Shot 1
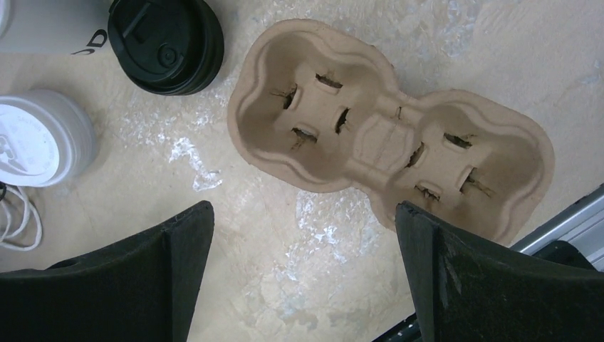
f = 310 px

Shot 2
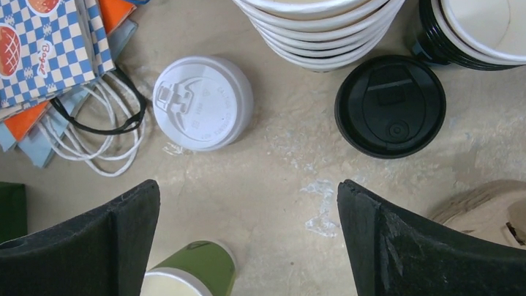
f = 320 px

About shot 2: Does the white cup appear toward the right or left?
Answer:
right
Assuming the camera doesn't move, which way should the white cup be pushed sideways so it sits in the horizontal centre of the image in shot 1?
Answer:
right
